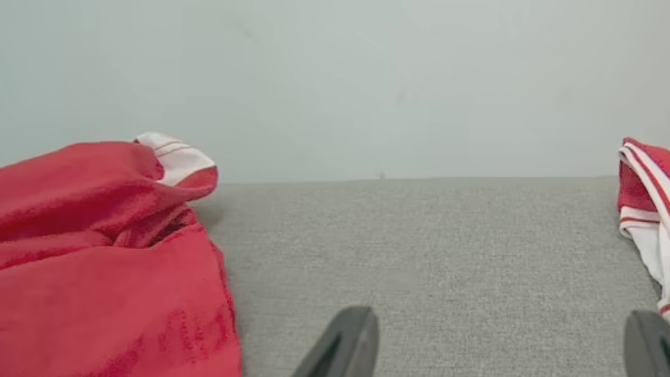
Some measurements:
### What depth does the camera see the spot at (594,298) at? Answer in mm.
The distance from the camera to the spot at (594,298) is 276 millimeters.

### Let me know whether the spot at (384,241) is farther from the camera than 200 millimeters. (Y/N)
Y

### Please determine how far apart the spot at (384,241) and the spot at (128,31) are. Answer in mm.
The straight-line distance between the spot at (384,241) and the spot at (128,31) is 484 millimeters.

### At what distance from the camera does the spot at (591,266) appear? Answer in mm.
The spot at (591,266) appears at a camera distance of 302 millimeters.

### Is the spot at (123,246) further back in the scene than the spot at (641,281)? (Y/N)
Y

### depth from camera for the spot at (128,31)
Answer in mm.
In this image, the depth of the spot at (128,31) is roughly 735 millimeters.

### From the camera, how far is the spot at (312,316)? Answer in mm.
The range from the camera to the spot at (312,316) is 294 millimeters.

